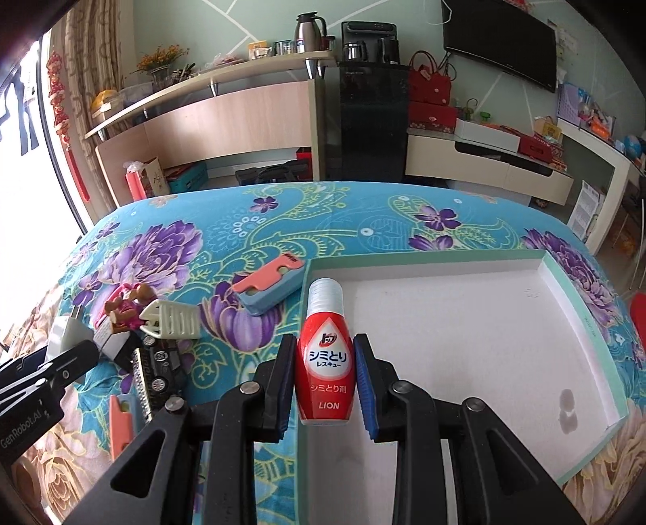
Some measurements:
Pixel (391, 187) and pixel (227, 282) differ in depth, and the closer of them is pixel (227, 282).
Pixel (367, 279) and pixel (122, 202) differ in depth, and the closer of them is pixel (367, 279).
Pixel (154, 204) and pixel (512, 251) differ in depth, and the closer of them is pixel (512, 251).
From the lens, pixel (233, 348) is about 19.5 centimetres away.
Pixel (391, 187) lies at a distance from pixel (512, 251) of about 21.5 centimetres.
